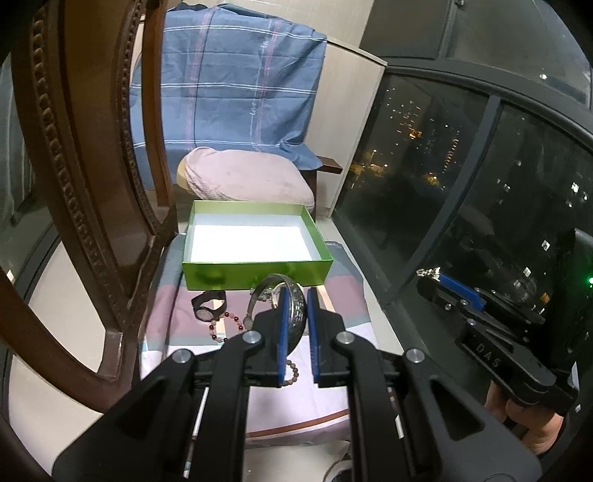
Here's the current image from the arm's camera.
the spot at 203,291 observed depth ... 0.369 meters
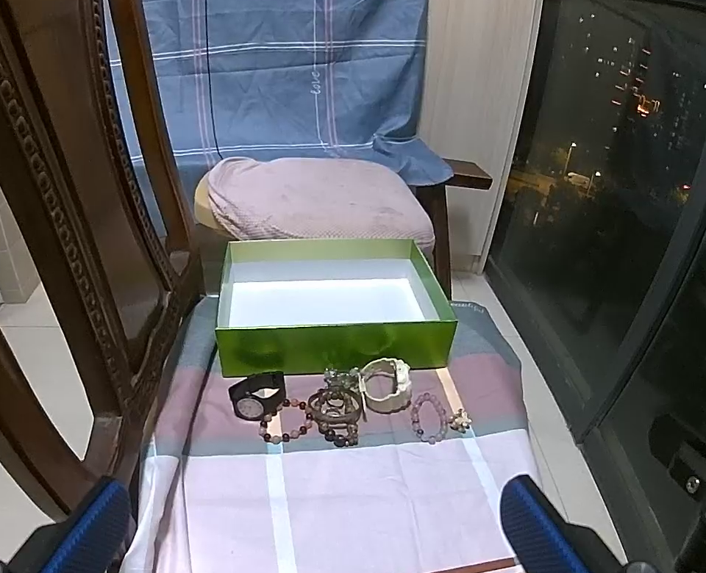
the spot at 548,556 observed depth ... 0.078 meters
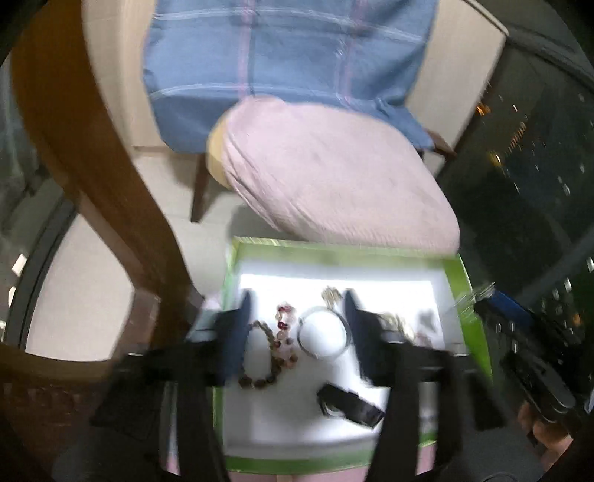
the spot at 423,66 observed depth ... 0.582 meters
